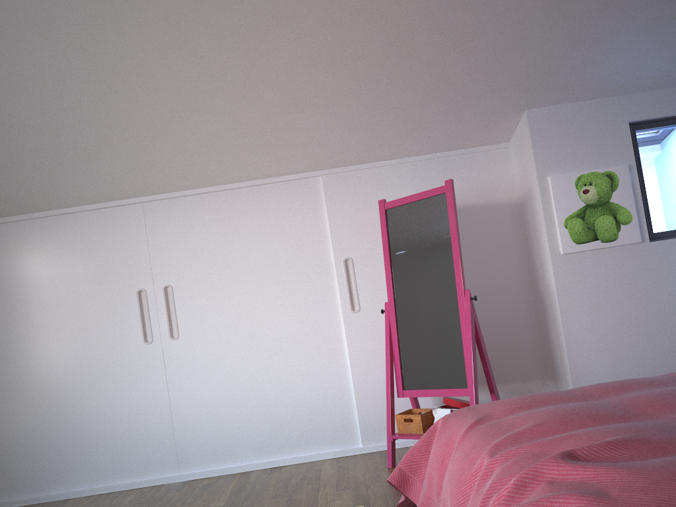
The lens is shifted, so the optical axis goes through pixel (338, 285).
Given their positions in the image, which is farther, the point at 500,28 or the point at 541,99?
the point at 541,99

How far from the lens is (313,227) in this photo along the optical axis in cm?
365

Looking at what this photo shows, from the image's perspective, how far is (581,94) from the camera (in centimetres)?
322

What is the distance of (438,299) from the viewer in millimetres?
3139

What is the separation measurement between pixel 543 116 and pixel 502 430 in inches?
84.2

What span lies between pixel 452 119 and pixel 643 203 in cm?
119

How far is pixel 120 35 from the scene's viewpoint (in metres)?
2.30

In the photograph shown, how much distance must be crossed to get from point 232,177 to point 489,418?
2.23m

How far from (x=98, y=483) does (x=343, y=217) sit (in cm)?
222

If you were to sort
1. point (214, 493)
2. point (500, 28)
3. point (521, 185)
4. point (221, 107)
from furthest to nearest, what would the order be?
1. point (521, 185)
2. point (214, 493)
3. point (221, 107)
4. point (500, 28)

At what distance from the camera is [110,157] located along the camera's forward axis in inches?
123

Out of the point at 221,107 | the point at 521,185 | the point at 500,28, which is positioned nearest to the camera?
the point at 500,28

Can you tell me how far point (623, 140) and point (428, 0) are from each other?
1.58 metres

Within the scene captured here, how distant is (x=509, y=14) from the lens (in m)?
2.51

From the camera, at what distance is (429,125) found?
330 centimetres

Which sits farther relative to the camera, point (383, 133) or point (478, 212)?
point (478, 212)

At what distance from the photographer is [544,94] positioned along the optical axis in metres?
3.17

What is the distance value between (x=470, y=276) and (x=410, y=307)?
0.58 meters

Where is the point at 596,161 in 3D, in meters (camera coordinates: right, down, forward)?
(1.45, -0.70, 3.28)

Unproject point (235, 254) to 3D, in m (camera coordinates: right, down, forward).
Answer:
(-0.64, -0.19, 3.64)

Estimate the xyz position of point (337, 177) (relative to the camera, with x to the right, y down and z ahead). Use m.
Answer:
(-0.01, -0.67, 3.64)

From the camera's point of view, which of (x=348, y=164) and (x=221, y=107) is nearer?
(x=221, y=107)

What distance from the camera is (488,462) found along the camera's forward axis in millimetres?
1584
